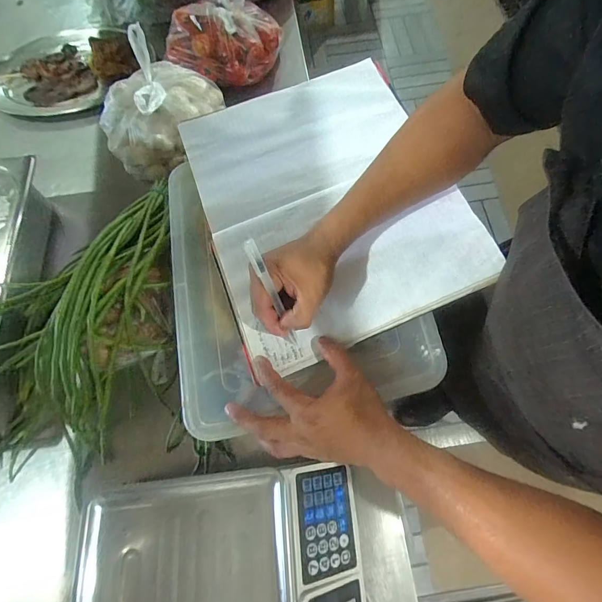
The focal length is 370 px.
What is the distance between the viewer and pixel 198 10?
71.0cm

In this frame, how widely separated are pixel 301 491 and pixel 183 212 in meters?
0.404

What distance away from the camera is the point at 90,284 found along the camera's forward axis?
516 millimetres

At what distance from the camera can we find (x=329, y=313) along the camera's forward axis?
45.4 cm

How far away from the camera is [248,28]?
729 mm

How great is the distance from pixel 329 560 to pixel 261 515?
4.28 inches

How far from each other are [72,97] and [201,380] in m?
0.811

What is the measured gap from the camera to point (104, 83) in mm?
853

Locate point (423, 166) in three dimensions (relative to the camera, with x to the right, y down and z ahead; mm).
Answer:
(136, -150, 385)

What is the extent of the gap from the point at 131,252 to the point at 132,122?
0.282 m

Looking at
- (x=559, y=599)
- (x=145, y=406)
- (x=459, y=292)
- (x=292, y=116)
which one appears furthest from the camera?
(x=145, y=406)

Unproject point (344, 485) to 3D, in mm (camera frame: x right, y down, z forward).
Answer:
(64, 253, 533)

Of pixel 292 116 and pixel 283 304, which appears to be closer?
pixel 283 304

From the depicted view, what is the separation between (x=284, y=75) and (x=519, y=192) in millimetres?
568

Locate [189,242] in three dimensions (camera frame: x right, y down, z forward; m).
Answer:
(-0.150, -0.082, 0.513)

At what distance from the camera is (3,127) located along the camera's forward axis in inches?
32.77

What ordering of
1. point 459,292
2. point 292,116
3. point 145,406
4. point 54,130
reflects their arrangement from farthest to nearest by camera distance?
1. point 54,130
2. point 145,406
3. point 292,116
4. point 459,292

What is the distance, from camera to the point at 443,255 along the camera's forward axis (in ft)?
1.455

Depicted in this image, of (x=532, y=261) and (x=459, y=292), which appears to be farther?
(x=459, y=292)

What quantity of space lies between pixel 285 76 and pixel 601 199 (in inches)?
30.82

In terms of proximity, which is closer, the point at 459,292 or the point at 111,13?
the point at 459,292

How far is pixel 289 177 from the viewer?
0.503 m

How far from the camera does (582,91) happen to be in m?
0.210
